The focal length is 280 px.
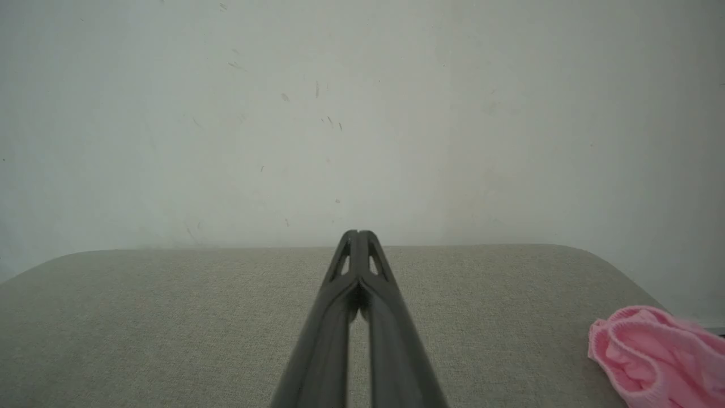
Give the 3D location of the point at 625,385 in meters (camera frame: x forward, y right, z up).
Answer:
(0.198, 0.199, -0.137)

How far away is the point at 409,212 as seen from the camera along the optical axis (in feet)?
1.865

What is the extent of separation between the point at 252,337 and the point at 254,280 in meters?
0.110

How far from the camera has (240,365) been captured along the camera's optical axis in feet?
0.869

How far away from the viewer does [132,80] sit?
0.527m

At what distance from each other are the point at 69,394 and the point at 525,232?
0.694 metres

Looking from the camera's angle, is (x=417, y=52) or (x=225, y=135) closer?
(x=417, y=52)

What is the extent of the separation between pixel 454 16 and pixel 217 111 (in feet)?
1.463

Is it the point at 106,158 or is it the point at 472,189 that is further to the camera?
the point at 106,158

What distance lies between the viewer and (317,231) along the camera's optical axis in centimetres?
61.9

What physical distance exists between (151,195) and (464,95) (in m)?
0.700

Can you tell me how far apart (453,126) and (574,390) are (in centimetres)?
39.0

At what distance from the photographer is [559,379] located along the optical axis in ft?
0.757

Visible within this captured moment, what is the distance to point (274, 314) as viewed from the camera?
32.5cm

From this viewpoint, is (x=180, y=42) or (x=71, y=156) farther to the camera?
(x=71, y=156)

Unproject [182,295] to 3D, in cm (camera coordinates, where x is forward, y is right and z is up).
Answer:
(37.4, -24.3, -12.6)

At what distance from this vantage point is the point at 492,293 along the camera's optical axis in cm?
33.6

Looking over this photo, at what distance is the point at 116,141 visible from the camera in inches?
23.15

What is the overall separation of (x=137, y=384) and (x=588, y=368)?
41.3cm

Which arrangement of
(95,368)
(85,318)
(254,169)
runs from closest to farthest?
(95,368) < (85,318) < (254,169)

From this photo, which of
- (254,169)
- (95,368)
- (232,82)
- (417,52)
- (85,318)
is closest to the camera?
(95,368)

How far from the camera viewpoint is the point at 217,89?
513 mm

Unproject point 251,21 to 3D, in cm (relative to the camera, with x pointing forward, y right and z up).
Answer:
(45.7, -18.2, 30.3)
